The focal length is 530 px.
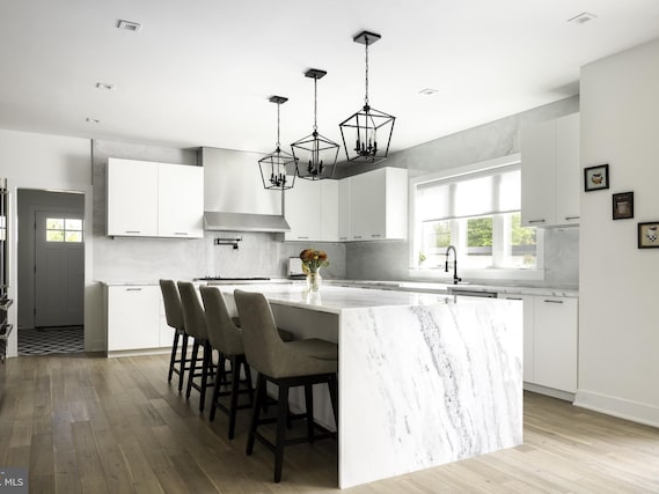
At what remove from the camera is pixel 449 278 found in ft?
19.8

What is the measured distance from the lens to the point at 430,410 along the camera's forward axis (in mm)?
2838

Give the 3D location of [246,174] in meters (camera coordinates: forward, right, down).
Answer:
(6.97, -1.09, -0.95)

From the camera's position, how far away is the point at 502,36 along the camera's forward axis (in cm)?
347

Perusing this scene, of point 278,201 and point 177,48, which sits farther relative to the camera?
point 278,201

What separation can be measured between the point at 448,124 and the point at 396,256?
6.35ft

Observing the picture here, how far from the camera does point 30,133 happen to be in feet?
19.8

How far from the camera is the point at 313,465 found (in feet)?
9.22

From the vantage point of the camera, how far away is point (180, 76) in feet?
13.8

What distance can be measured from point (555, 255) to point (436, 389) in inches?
98.9

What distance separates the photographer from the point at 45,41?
352 centimetres

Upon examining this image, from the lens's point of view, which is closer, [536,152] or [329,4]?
[329,4]

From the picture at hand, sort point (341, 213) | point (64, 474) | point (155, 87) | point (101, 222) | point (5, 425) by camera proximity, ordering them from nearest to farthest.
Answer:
point (64, 474) → point (5, 425) → point (155, 87) → point (101, 222) → point (341, 213)

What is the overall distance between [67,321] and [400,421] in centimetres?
744

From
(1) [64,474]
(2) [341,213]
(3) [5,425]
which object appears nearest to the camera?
(1) [64,474]

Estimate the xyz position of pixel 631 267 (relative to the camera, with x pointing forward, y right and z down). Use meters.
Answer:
(3.71, 2.07, 0.14)

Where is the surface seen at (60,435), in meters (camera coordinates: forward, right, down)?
(3.24, -1.64, 1.15)

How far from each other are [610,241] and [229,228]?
432 centimetres

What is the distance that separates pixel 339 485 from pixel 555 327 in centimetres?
245

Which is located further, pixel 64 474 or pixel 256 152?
pixel 256 152

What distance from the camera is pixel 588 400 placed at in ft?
13.0

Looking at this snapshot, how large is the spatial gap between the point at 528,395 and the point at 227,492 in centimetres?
285

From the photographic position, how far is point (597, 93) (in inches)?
156
